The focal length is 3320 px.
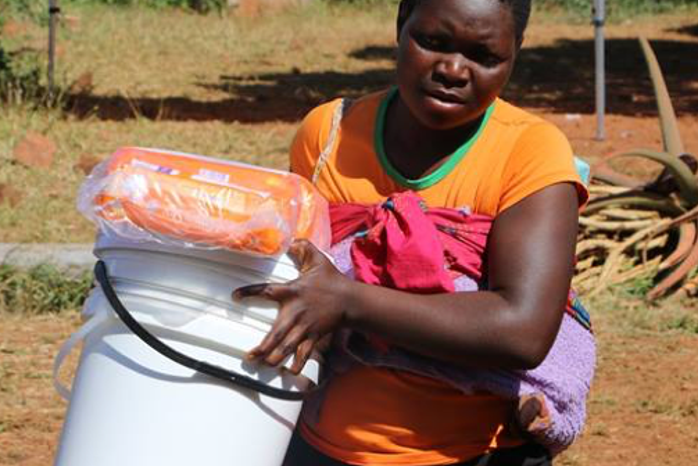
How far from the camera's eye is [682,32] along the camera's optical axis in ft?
119

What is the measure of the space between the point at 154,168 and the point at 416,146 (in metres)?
0.51

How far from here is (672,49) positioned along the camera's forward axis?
108ft

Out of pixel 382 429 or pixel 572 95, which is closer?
pixel 382 429

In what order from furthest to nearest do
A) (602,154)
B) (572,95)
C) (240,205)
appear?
(572,95) > (602,154) > (240,205)

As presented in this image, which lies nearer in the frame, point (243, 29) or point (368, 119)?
point (368, 119)

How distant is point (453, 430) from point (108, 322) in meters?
0.52

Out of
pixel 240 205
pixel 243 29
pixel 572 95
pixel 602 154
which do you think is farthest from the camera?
pixel 243 29

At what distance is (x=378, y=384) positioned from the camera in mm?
4243

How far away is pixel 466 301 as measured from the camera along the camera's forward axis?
13.1ft

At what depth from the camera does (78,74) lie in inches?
1071

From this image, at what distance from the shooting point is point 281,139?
21328mm

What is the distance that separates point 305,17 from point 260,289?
109 feet

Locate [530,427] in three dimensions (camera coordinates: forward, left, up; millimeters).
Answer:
(4228, -231, -248)

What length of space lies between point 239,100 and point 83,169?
820cm

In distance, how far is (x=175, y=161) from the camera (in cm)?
399

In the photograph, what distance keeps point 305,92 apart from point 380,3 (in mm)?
13219

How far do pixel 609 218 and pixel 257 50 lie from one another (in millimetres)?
17984

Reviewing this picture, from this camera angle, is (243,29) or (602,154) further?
(243,29)

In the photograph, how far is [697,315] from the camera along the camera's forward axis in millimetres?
13784

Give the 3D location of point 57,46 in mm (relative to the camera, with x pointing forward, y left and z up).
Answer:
(30194, 2651, 1699)

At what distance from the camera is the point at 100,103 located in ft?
80.0

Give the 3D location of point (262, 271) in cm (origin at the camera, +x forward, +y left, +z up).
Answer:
(390, 10, -4)
